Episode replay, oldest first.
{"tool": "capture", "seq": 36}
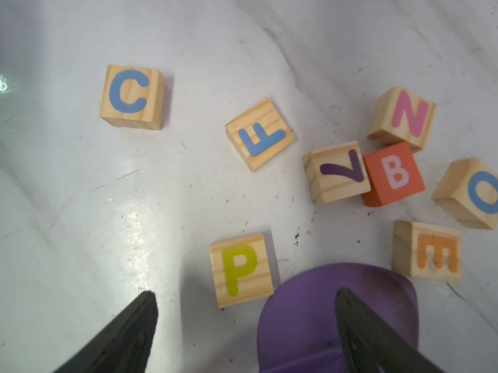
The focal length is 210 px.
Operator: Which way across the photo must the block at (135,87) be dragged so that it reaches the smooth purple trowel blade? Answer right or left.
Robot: Right
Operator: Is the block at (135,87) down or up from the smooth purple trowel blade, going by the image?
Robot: Up
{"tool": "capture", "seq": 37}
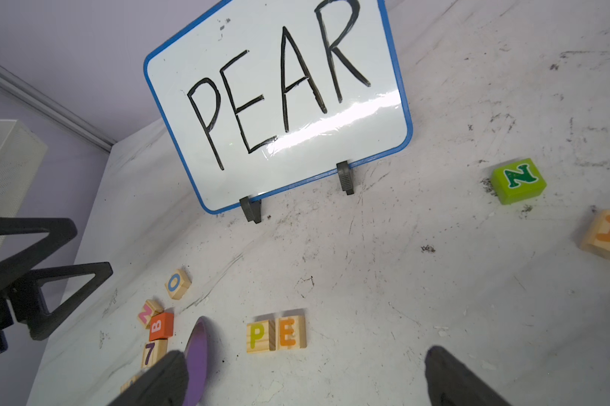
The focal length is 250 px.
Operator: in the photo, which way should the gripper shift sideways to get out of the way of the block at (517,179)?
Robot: Left
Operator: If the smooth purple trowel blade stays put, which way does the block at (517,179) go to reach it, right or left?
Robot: Left
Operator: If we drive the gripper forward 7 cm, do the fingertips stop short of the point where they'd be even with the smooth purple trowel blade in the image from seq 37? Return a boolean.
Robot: True
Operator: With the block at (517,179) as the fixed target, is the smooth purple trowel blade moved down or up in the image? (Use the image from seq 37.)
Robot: Up
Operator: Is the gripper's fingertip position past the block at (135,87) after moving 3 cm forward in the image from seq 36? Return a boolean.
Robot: False
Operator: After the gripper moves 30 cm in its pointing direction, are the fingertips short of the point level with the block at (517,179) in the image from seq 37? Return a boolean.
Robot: False
